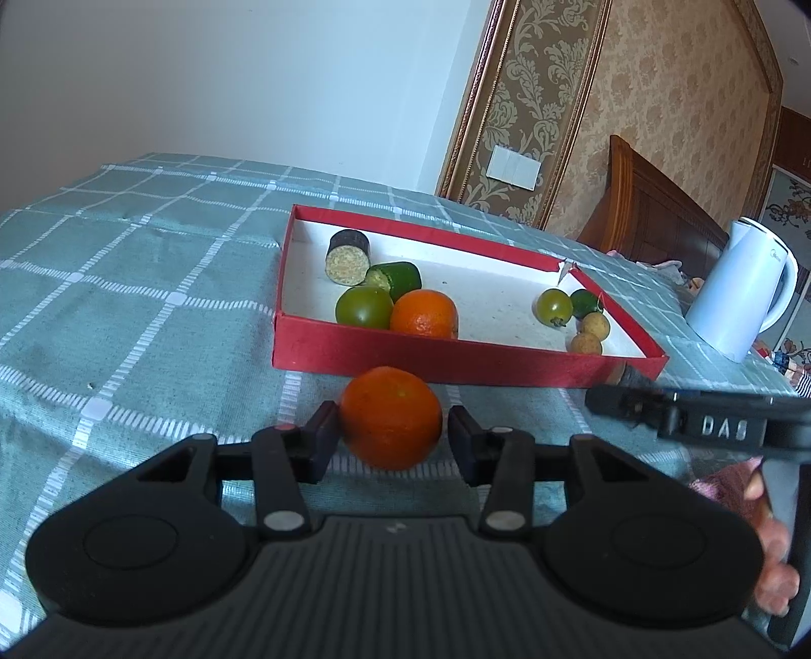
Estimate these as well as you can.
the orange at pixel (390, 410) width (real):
3.8 centimetres
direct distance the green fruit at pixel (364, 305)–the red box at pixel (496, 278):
21.8 centimetres
